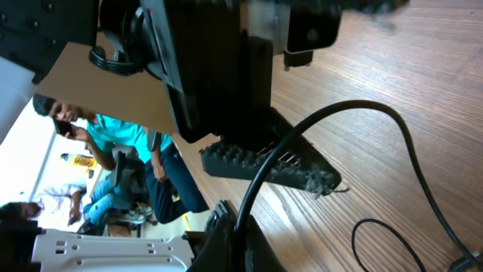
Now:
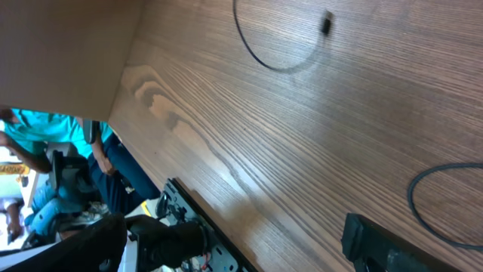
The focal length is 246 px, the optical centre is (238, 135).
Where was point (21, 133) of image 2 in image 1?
[98, 133]
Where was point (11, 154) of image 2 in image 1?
[85, 148]
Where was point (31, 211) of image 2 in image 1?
[90, 201]
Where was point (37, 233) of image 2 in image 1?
[91, 221]
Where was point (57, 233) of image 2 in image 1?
[106, 225]
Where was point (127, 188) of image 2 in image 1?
[172, 196]
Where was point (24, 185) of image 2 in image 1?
[90, 177]
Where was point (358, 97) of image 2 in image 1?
[431, 157]
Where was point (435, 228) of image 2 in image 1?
out of view
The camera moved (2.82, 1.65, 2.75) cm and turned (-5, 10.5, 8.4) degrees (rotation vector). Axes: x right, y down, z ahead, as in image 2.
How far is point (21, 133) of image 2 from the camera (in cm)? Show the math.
Match in image 1: (98, 133)
Lens distortion: small
Corrected for the turn = (98, 133) rotated by (5, -10.5, -8.4) degrees = (30, 137)
Disparity in x = 30 - 21 = 9 px, too small to triangulate
Estimated depth ≈ 124.4 cm
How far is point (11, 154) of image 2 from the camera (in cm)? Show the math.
Match in image 1: (85, 148)
Lens distortion: small
Corrected for the turn = (85, 148) rotated by (5, -10.5, -8.4) degrees = (17, 156)
Disparity in x = 17 - 11 = 6 px, too small to triangulate
Estimated depth ≈ 174.8 cm
